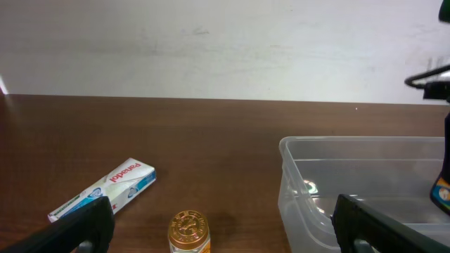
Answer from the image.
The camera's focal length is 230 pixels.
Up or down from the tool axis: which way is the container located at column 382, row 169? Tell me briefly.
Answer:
Shift down.
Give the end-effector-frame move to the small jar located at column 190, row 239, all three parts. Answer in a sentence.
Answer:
It's 0.033 m to the left, 0.117 m down and 0.075 m forward.
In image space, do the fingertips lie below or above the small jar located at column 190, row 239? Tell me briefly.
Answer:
The fingertips appear above the small jar located at column 190, row 239 in the shot.
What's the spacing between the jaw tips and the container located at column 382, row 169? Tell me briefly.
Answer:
0.307 m.
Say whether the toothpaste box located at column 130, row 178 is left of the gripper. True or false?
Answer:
true
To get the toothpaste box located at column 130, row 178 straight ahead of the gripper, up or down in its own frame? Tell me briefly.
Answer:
It's down in the gripper's frame.
